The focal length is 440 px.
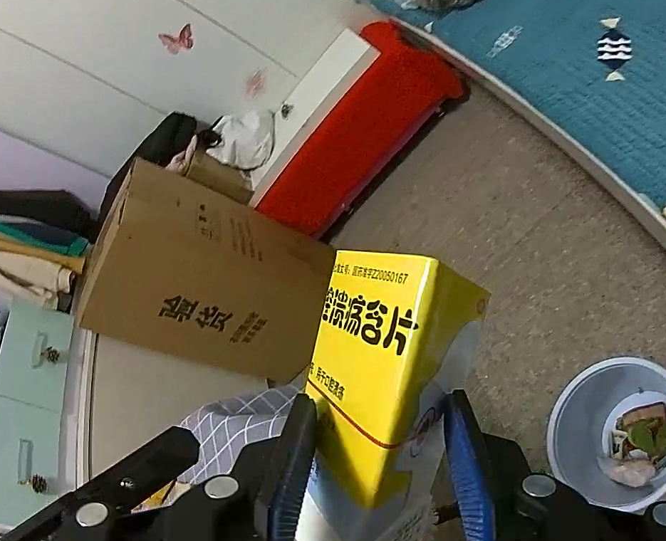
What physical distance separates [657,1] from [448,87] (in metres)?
0.88

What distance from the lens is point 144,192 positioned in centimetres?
113.7

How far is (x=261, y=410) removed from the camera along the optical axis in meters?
0.65

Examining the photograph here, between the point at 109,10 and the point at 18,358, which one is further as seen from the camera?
the point at 109,10

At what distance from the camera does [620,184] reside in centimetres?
52.2

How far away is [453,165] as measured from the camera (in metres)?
1.35

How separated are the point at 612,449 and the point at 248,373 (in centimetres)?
121.3

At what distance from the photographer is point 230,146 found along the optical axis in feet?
4.81

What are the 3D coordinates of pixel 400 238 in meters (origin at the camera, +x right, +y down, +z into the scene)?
(0.221, -0.105, 1.435)

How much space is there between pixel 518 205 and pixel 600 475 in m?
0.74

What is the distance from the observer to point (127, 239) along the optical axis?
103.5cm

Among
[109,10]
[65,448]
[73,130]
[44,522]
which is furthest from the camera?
[73,130]

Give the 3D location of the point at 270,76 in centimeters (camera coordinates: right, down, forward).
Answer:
(-25.1, -73.4, 154.7)

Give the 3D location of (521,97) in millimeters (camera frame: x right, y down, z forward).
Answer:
(337, -325, 711)

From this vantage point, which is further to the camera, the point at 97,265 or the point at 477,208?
the point at 477,208

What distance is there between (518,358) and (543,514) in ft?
3.30

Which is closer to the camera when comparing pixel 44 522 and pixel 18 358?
pixel 44 522

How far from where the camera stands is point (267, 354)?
149.0 cm

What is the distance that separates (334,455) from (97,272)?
117.2cm

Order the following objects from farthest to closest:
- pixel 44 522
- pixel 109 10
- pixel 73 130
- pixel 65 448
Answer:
pixel 73 130 > pixel 109 10 > pixel 65 448 > pixel 44 522

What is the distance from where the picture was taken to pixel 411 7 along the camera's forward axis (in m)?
1.08

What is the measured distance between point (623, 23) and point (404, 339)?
2.613ft

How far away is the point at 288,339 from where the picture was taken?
145.8 cm
